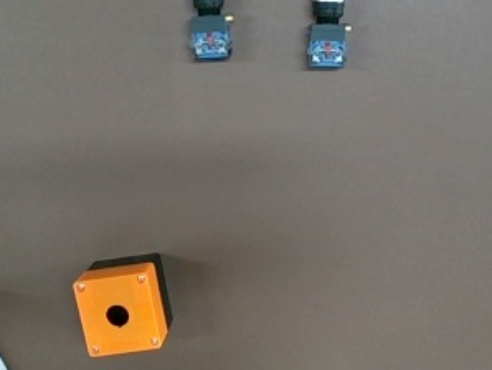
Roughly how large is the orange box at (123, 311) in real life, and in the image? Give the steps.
True span ≈ 9.2 cm
Endpoints: (115, 260), (130, 351)
Span in the image = √((130 - 115)² + (351 - 260)²) = 92 px
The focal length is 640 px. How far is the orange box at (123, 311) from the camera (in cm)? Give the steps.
Distance = focal length × true span / span in the image = 640 × 9.2 / 92 = 64.0 cm
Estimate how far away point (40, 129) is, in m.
0.635
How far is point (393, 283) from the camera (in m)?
0.671
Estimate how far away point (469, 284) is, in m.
0.671
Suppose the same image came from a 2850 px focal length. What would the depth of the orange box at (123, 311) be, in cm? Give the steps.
Distance = focal length × true span / span in the image = 2850 × 9.2 / 92 = 285.0 cm
